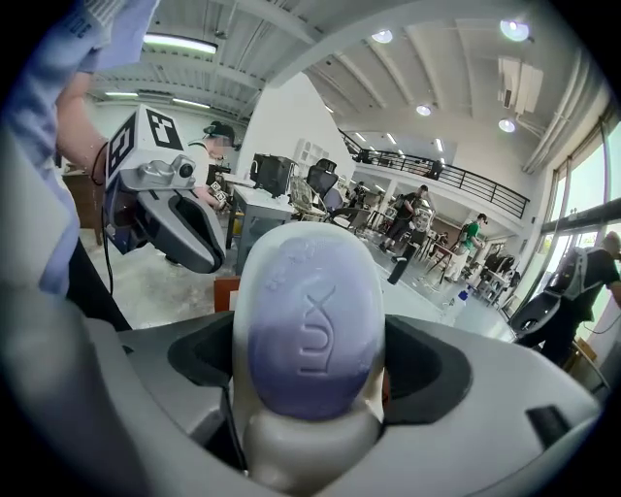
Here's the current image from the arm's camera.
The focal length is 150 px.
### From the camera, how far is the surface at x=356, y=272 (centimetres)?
That's 6.8cm.

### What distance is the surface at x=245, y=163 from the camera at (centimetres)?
About 262.5cm from the camera.

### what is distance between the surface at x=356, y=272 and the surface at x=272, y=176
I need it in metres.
Somewhere around 2.919m.

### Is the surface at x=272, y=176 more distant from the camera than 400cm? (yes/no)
No.

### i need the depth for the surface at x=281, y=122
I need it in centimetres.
Looks like 275.0cm.

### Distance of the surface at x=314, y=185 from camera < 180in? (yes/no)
Yes.

